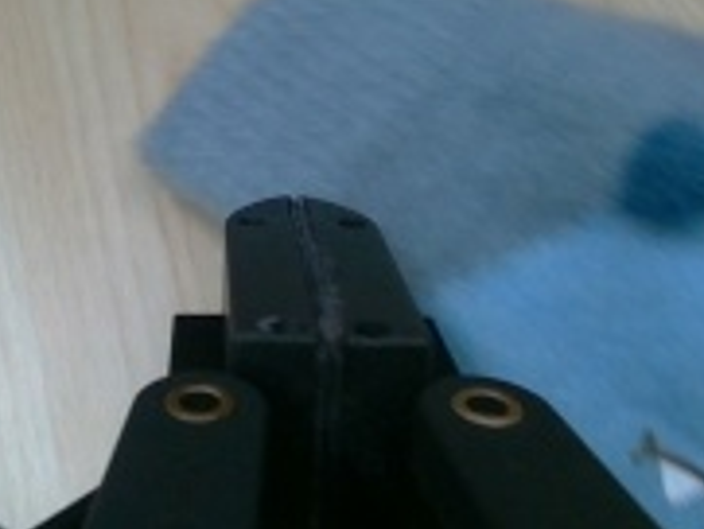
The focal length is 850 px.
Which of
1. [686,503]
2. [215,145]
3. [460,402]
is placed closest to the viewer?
[460,402]

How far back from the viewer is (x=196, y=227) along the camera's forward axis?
12.6 cm

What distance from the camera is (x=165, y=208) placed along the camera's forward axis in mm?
128

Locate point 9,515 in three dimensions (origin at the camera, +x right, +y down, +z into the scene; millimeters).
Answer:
(-45, 33, 109)

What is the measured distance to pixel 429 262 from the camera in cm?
12.2

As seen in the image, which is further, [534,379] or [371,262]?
[534,379]

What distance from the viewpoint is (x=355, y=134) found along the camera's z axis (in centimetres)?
13.2

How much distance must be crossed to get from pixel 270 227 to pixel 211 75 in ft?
0.176

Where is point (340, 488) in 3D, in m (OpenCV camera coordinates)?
(-0.001, 0.020, 0.078)

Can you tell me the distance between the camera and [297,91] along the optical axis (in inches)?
5.36

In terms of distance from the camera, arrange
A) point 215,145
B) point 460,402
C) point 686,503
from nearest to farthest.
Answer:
point 460,402 < point 686,503 < point 215,145

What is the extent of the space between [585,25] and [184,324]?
86 mm

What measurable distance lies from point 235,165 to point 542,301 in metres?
0.049

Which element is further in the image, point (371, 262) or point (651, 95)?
point (651, 95)

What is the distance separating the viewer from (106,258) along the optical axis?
0.124 metres

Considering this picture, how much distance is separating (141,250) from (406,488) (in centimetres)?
6.3

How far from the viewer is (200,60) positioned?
0.139 meters

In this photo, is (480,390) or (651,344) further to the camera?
(651,344)

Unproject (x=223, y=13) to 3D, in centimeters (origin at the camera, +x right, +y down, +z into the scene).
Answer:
(-2.2, -4.4, 14.3)

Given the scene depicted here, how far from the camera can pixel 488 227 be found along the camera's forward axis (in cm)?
12.5

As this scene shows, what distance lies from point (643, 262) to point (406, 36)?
0.166 ft

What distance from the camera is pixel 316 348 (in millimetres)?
74

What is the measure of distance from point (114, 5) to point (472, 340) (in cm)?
8.7
